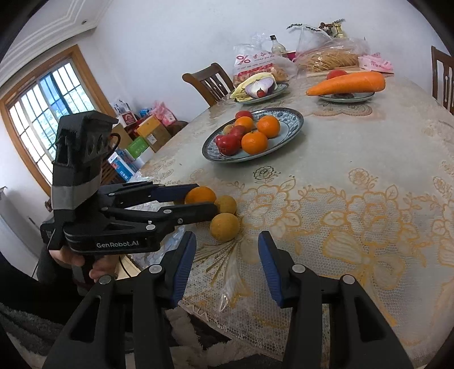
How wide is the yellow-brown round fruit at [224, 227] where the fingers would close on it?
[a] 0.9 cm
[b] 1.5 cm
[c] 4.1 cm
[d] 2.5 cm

d

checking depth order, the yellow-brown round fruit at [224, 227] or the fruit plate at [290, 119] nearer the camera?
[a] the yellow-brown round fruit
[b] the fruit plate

a

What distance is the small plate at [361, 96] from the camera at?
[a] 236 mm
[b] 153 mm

a

